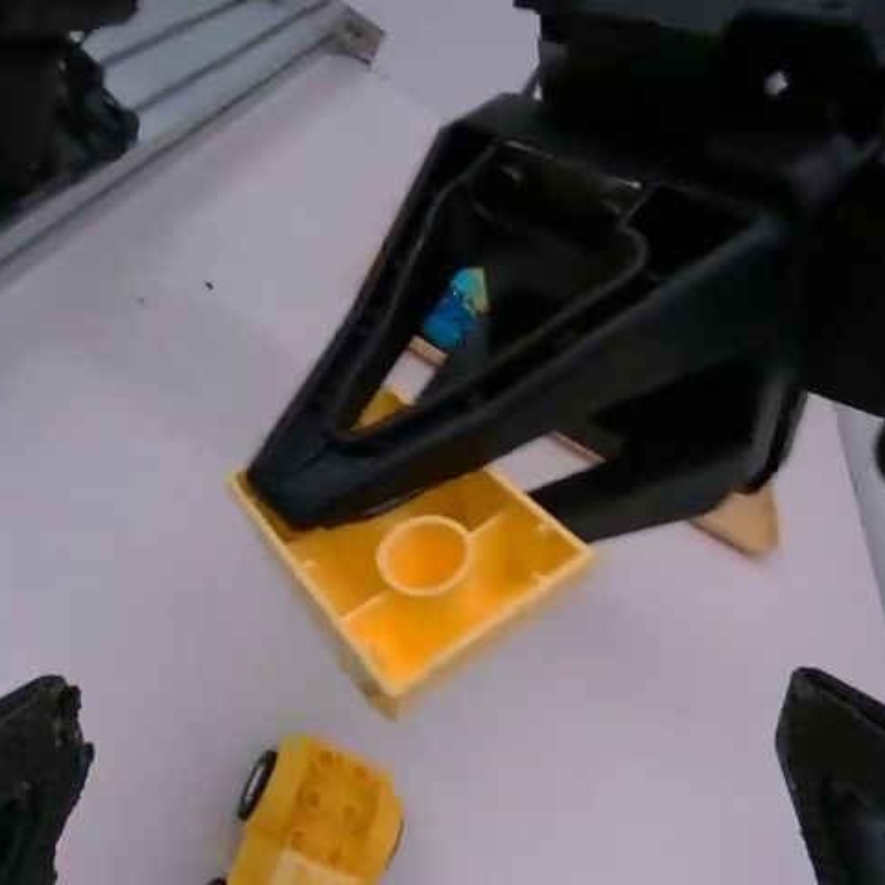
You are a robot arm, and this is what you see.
Q1. What's the lateral misalignment of the yellow plastic toy car seen at (319, 812) relative to the jaws in centimetres? Roughly is fine. Tell me briefly.
A1. Looks like 4 cm to the left.

Q2. Give the along-axis distance from the fingertip plane to the yellow plastic toy car seen at (319, 812). Use centimetres. Roughly is fine. Tell me briefly.
A2. Looks like 12 cm.

Q3. Camera frame question: should the TCP go up or down to point at the yellow plastic toy car seen at (319, 812)? Tell me briefly.
A3. Needs to go down.

